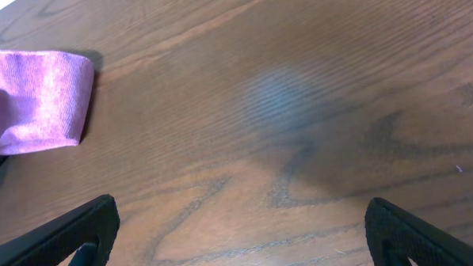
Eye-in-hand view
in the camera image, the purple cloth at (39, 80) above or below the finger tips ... Above.
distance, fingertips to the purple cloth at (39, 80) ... 36 cm.
